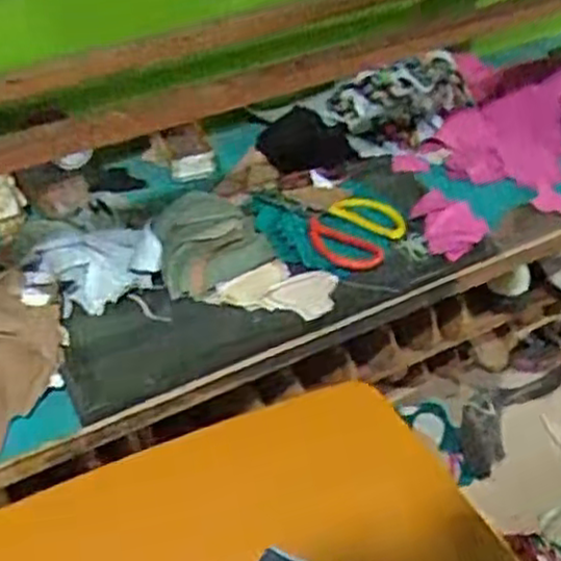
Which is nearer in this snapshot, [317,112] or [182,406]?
[182,406]

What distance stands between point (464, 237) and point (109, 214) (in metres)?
0.45

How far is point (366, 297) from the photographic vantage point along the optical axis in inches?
34.52

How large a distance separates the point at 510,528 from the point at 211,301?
73.8 centimetres

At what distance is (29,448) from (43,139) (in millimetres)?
305

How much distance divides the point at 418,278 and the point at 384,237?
68mm

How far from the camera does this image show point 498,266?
946 millimetres

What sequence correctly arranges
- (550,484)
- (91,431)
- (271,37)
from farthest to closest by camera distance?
(550,484) > (271,37) > (91,431)

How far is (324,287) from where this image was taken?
2.877 ft

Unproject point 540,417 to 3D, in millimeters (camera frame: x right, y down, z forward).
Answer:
(480, 254, 1381)

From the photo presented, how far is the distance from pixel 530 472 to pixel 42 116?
999 mm

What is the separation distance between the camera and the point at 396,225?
0.94m

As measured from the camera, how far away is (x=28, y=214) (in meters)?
0.98

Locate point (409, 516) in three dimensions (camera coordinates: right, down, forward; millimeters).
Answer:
(101, 185, 592)

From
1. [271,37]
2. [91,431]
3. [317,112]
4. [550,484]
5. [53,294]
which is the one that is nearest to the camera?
[91,431]

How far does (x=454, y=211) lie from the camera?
95.3cm

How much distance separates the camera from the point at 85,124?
0.68m

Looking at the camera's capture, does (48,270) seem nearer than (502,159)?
Yes

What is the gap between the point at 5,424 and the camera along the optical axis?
77.7cm

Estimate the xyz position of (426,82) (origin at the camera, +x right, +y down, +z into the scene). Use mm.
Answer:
(209, -284, 1076)

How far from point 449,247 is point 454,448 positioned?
2.091 feet

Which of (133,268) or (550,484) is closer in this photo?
(133,268)

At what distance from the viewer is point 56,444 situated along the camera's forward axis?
0.77 metres
